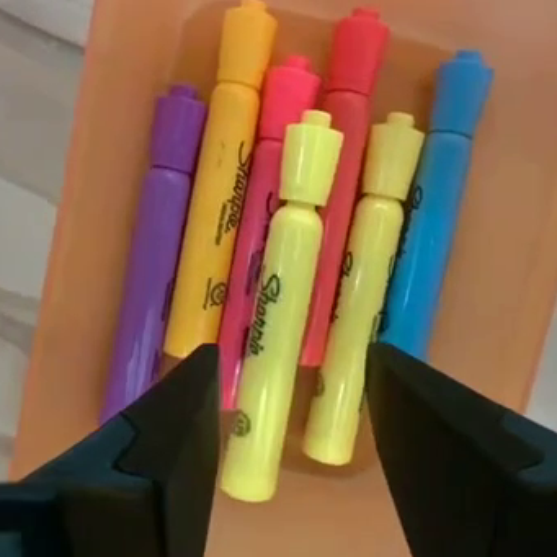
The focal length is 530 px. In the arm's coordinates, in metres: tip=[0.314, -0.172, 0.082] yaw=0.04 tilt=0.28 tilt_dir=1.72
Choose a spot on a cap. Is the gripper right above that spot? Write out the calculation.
Cap: pixel (312, 138)
Going straight down, the gripper lands at: (293, 323)
Gap right in the image ≈ 0.005 m
Gap up in the image ≈ 0.059 m
Image right, in the arm's axes = (cos(yaw), sin(yaw)) = (cos(0.04), sin(0.04)) = (0.999, 0.040)
Image up, in the arm's axes = (-sin(yaw), cos(yaw)) = (-0.040, 0.999)
Move = gap right × image right + gap up × image up = 0.005 × (0.999, 0.040) + 0.059 × (-0.040, 0.999) = (0.003, 0.059) m
New position = tip + move = (0.314, -0.172) + (0.003, 0.059) = (0.317, -0.113) m
Length of the move = √(0.003² + 0.059²) = 0.059 m
Lined up (within 0.02 m)? 0.059 ≥ 0.02, so no
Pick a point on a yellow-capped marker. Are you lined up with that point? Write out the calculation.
Yellow-capped marker: pixel (396, 139)
Going straight down, the gripper lands at: (293, 323)
Gap right in the image ≈ 0.034 m
Gap up in the image ≈ 0.061 m
Image right, in the arm's axes = (cos(yaw), sin(yaw)) = (cos(0.04), sin(0.04)) = (0.999, 0.040)
Image up, in the arm's axes = (-sin(yaw), cos(yaw)) = (-0.040, 0.999)
Move = gap right × image right + gap up × image up = 0.034 × (0.999, 0.040) + 0.061 × (-0.040, 0.999) = (0.032, 0.062) m
New position = tip + move = (0.314, -0.172) + (0.032, 0.062) = (0.346, -0.110) m
Length of the move = √(0.032² + 0.062²) = 0.070 m
Lined up (within 0.02 m)? 0.070 ≥ 0.02, so no
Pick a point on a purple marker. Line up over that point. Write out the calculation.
Purple marker: pixel (178, 123)
Going straight down, the gripper lands at: (293, 323)
Gap right in the image ≈ -0.038 m
Gap up in the image ≈ 0.066 m
Image right, in the arm's axes = (cos(yaw), sin(yaw)) = (cos(0.04), sin(0.04)) = (0.999, 0.040)
Image up, in the arm's axes = (-sin(yaw), cos(yaw)) = (-0.040, 0.999)
Move = gap right × image right + gap up × image up = -0.038 × (0.999, 0.040) + 0.066 × (-0.040, 0.999) = (-0.041, 0.064) m
New position = tip + move = (0.314, -0.172) + (-0.041, 0.064) = (0.273, -0.108) m
Length of the move = √((-0.041)² + 0.064²) = 0.076 m
Lined up before the move (within 0.02 m)? 0.076 ≥ 0.02, so no
